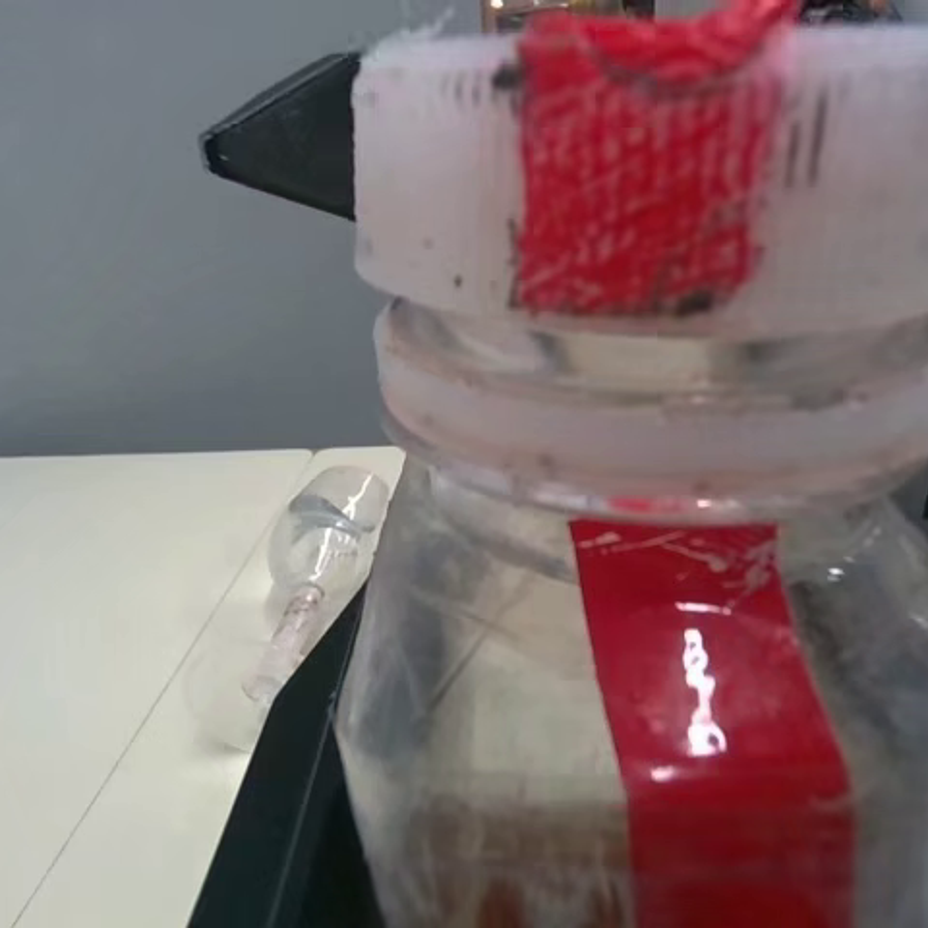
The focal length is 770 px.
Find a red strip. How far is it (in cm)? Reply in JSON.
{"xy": [642, 134], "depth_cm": 6.0}
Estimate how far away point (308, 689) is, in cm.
7.3
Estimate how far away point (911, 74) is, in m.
0.061
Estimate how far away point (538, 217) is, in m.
0.064
